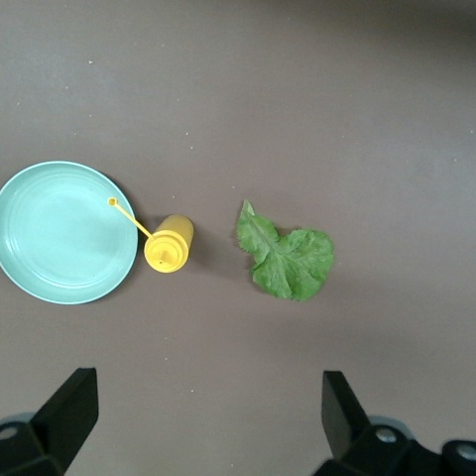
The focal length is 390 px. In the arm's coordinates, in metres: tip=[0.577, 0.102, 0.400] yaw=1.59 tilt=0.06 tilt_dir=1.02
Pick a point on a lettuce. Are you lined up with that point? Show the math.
Lettuce: pixel (288, 258)
Where the gripper would land: (214, 239)
Error right in the image ≈ 0.107 m
Error up in the image ≈ -0.027 m
Image right, in the arm's axes = (cos(yaw), sin(yaw)) = (cos(1.59), sin(1.59)) = (-0.019, 1.000)
Image up, in the arm's axes = (-sin(yaw), cos(yaw)) = (-1.000, -0.019)
Move = error right * image right + error up * image up = 0.107 * (-0.019, 1.000) + (-0.027) * (-1.000, -0.019) = (0.025, 0.108) m
Goal = tip + move = (0.577, 0.102) + (0.025, 0.108) = (0.602, 0.210) m
Length of the move = sqrt(0.025^2 + 0.108^2) = 0.111 m
Lined up (within 0.02 m)? 0.111 >= 0.02, so no
